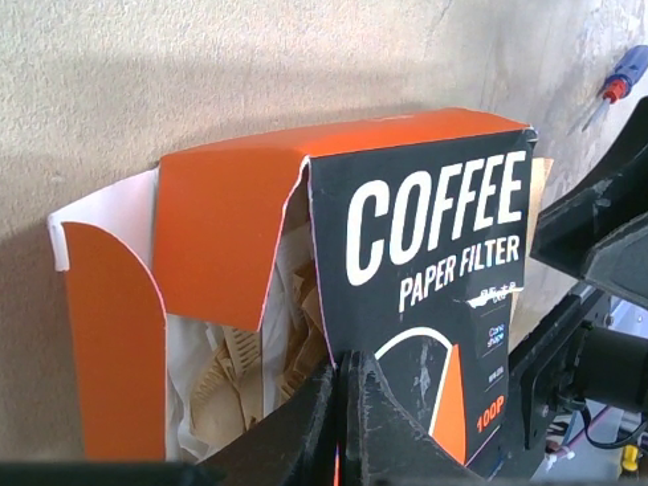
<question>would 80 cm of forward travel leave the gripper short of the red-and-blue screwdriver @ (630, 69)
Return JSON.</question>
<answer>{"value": false}</answer>
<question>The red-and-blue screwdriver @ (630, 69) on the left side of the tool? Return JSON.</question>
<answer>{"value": false}</answer>
